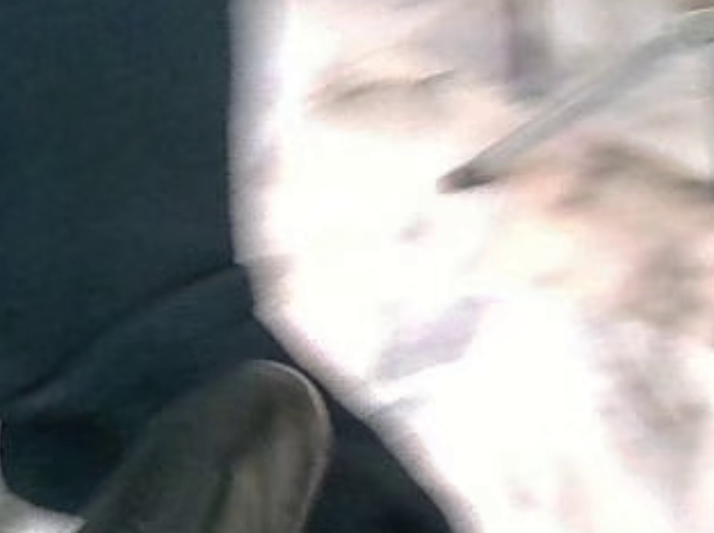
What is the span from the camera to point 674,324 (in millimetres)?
1103

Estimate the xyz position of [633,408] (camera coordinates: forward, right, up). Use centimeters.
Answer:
(102.8, 31.9, -16.3)

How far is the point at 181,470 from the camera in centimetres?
7.2

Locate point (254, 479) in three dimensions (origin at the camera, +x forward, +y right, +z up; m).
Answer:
(0.076, -0.008, -0.018)

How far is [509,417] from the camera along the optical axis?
99.4cm

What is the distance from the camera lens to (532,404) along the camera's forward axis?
39.68 inches

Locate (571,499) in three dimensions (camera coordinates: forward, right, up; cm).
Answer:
(95.7, 23.1, -25.1)

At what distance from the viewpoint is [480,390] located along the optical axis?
39.55 inches

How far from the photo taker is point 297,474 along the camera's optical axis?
90 mm

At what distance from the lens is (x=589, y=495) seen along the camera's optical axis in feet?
3.161

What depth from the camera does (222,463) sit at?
73 millimetres

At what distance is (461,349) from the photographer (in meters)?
1.027
